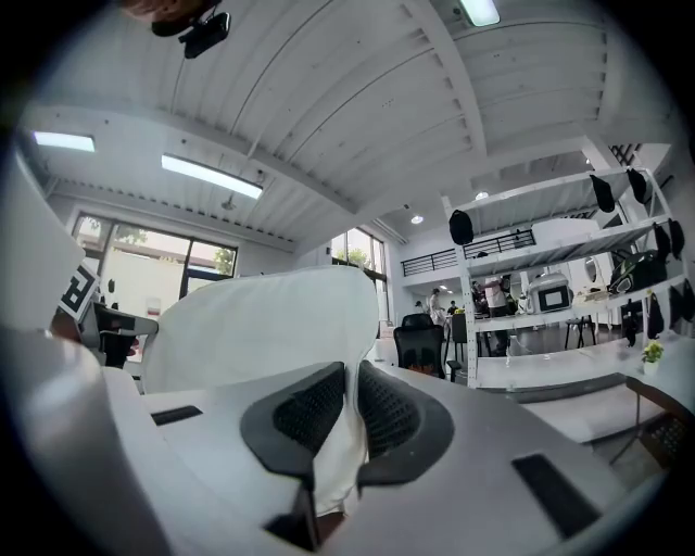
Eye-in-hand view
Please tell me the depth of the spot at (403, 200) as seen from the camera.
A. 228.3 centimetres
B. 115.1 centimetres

A

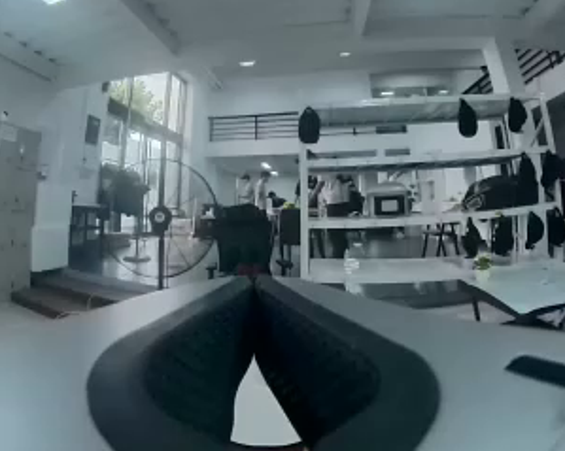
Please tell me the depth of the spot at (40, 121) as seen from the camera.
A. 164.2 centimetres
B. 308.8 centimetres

B

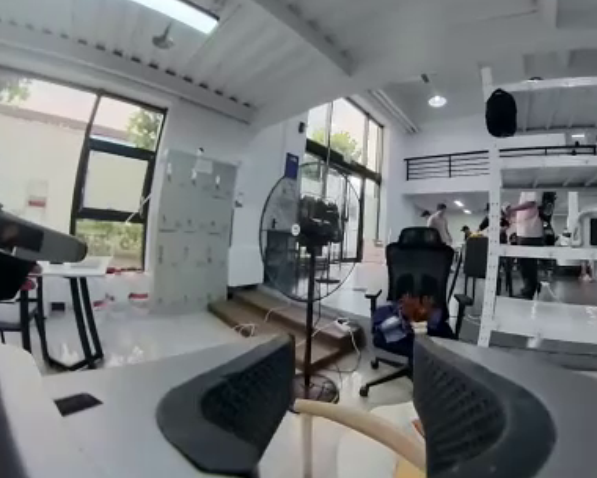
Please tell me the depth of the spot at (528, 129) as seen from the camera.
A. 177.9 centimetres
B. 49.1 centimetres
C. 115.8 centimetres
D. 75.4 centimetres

C

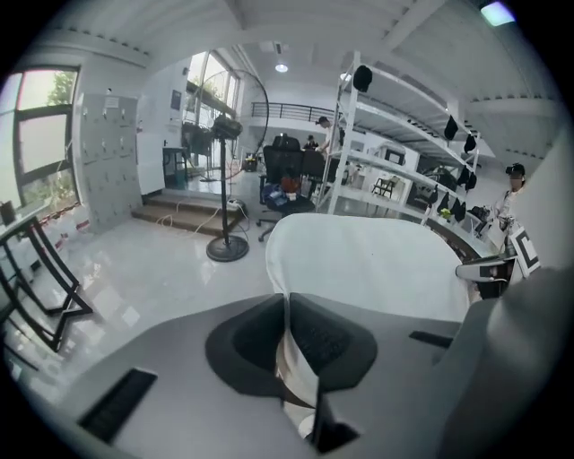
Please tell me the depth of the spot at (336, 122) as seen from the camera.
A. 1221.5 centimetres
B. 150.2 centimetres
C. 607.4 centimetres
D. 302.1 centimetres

B

